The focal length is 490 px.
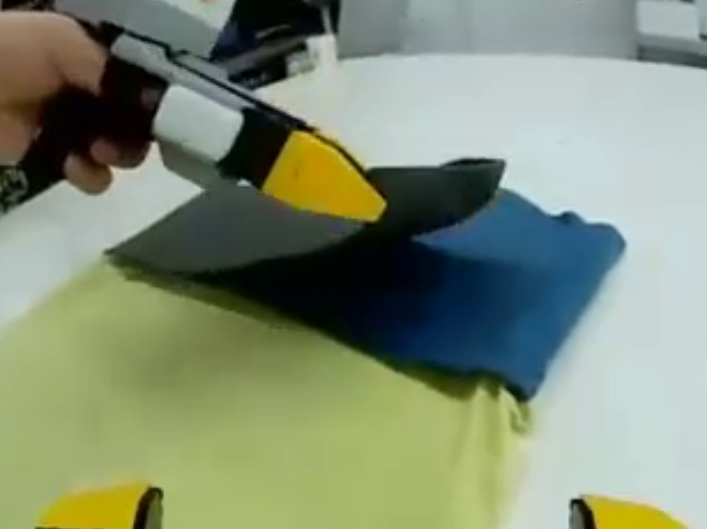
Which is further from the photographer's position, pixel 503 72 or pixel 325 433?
pixel 503 72

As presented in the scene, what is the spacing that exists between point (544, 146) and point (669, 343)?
0.954 feet

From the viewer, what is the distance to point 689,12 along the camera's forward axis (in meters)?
1.42

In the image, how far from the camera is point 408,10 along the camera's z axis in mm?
2430

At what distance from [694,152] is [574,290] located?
11.87 inches

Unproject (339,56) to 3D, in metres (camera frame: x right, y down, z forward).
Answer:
(-0.077, -1.162, 2.550)

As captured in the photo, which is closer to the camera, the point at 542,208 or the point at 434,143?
the point at 542,208

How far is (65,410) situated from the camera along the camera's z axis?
0.23 meters

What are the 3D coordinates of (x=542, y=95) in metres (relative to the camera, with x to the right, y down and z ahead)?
(0.264, -0.239, 0.622)

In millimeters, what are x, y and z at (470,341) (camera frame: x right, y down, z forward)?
(53, 35, 214)

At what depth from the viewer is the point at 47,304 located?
33.7 cm

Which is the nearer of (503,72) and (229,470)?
(229,470)

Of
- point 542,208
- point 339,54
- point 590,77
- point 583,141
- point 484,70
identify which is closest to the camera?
point 542,208

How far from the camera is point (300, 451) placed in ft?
0.61

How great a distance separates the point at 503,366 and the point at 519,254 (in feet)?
0.33

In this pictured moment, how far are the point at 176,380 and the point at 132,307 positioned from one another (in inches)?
3.84

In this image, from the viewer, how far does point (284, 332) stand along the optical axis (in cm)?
25.8

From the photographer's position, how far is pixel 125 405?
22.5cm

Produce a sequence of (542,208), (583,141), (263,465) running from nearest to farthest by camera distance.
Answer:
(263,465) → (542,208) → (583,141)

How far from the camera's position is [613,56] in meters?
2.16

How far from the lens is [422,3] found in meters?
2.37

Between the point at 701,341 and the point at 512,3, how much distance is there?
8.834 feet

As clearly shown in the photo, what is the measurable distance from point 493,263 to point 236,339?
0.15 m
